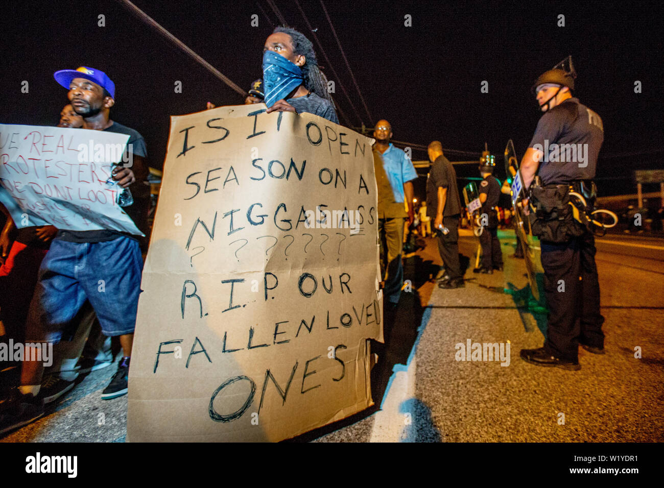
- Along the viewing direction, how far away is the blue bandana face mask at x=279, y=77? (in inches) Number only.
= 57.1
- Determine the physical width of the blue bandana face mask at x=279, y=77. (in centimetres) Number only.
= 20.0
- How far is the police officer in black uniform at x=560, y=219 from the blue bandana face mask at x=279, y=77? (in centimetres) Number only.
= 159.0
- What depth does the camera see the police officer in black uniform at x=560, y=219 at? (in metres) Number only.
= 1.704
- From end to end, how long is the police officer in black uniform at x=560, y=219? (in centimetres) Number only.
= 162.7
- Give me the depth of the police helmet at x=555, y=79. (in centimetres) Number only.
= 186.6
